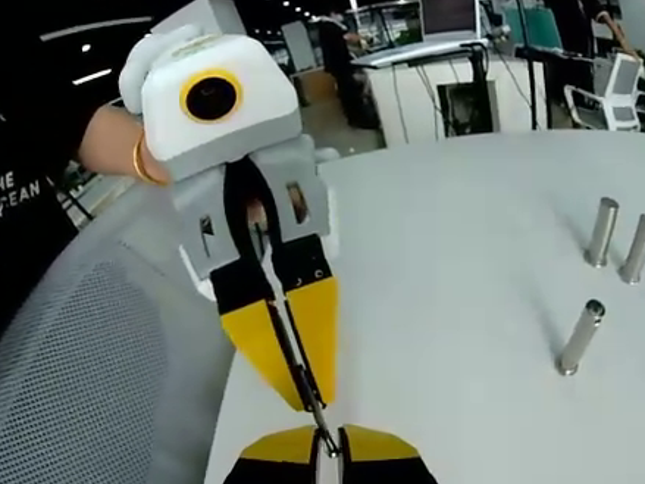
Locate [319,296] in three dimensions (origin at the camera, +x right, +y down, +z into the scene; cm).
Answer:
(-0.1, 2.0, 11.5)

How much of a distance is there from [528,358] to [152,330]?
318 millimetres

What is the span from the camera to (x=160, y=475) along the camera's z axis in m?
0.179

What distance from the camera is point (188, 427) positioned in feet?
0.763

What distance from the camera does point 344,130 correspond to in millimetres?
3237

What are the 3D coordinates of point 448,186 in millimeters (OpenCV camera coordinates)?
(164, -77, 379)

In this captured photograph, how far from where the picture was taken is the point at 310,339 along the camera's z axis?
10.9cm

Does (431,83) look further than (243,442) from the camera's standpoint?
Yes

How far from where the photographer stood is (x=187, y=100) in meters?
0.112

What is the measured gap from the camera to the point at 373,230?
0.344 metres

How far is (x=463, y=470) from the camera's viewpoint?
127 millimetres

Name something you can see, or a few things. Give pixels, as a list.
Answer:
- thin cotter pin [297,362]

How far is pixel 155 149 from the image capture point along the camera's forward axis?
0.127 metres

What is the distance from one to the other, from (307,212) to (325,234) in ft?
0.048

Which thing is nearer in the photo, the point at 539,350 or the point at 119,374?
the point at 539,350

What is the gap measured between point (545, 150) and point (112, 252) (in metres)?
0.608

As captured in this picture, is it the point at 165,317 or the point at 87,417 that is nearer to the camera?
the point at 87,417

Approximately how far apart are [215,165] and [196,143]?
18mm
